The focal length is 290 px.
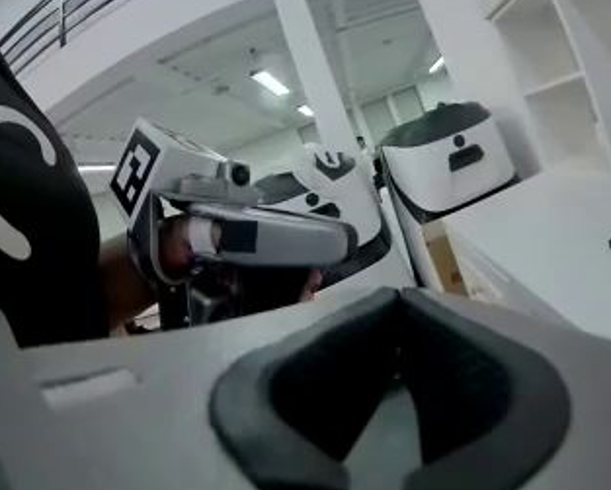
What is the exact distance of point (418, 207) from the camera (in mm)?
1182

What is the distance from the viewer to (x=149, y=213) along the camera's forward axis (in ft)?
0.632

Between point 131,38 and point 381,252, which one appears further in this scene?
point 131,38

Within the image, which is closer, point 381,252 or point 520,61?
point 520,61

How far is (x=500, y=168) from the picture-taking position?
1.044 metres

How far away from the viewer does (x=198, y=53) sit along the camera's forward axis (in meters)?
2.468

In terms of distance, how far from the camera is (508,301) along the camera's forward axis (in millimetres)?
449

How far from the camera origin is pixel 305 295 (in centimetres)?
21.9

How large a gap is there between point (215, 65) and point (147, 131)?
129.00 inches

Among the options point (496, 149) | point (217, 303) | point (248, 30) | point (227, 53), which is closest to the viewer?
point (217, 303)

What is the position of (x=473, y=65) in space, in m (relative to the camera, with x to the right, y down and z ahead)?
(0.855, -0.915, 1.167)

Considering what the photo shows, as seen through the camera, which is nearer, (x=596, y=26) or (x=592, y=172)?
(x=596, y=26)

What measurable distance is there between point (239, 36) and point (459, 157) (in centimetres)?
243.1

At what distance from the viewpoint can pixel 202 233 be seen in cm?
19.1

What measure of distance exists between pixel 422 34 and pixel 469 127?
9.201 feet

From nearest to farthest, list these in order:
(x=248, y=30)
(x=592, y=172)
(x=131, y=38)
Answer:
(x=592, y=172)
(x=131, y=38)
(x=248, y=30)

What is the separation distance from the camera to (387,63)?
3.227 meters

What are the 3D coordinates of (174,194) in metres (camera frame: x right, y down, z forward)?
(-0.088, -0.029, 0.200)

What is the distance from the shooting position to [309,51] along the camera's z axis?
1.680 metres

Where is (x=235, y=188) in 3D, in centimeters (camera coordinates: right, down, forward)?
(-5.7, -4.3, 24.3)

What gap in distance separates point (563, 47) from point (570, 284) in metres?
0.794

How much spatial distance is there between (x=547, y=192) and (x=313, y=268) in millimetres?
695

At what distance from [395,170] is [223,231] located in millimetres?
1183
